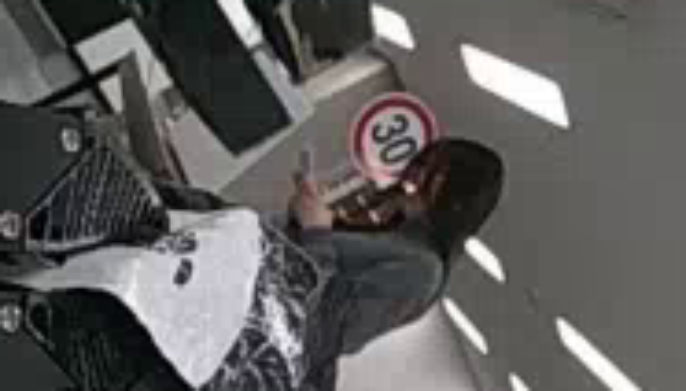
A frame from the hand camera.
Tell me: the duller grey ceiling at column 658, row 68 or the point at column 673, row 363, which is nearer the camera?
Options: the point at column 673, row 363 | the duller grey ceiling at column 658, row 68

the duller grey ceiling at column 658, row 68

